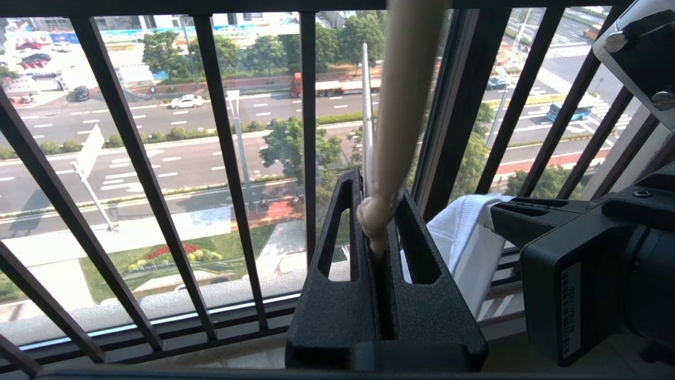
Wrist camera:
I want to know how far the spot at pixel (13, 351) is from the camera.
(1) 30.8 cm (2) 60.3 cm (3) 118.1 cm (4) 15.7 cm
2
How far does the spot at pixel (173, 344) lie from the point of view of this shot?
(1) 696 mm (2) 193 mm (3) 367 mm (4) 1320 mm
1
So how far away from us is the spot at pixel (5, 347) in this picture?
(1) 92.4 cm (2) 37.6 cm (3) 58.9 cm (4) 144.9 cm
3
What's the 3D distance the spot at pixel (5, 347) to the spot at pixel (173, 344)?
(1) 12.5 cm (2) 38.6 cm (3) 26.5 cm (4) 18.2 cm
3
